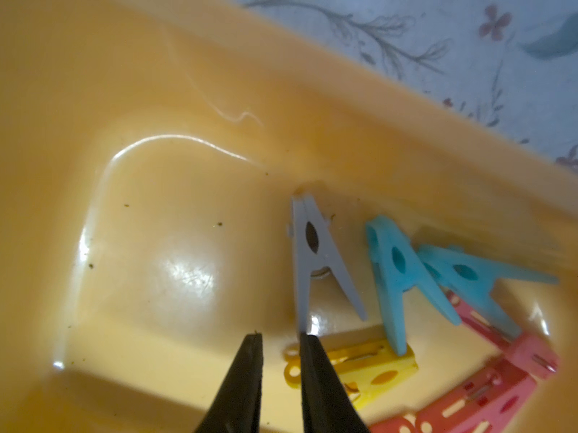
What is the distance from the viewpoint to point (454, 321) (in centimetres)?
10.8

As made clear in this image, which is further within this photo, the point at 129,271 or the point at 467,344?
the point at 467,344

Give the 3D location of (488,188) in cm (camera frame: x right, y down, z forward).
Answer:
(8.8, -1.1, 11.1)

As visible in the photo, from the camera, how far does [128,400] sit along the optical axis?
113 mm

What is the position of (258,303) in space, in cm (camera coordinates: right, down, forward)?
(-1.4, 3.6, 10.8)

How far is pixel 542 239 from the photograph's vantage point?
0.118 meters

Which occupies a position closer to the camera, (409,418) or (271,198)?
(271,198)

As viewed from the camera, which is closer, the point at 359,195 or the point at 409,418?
the point at 359,195

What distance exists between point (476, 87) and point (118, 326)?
0.591 feet

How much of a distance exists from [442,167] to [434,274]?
0.043 m

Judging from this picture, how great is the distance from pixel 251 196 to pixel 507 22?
12.1cm

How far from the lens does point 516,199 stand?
113mm

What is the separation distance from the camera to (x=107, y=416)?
11.3 cm

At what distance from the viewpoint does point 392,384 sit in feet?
0.351

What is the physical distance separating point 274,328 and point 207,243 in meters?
0.047

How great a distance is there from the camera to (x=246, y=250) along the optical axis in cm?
10.3

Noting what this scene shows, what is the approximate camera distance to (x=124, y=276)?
0.331 feet

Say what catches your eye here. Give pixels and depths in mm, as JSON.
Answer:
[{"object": "grey clothespin", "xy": [315, 258], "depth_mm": 103}, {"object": "yellow clothespin", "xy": [368, 368], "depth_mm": 104}]
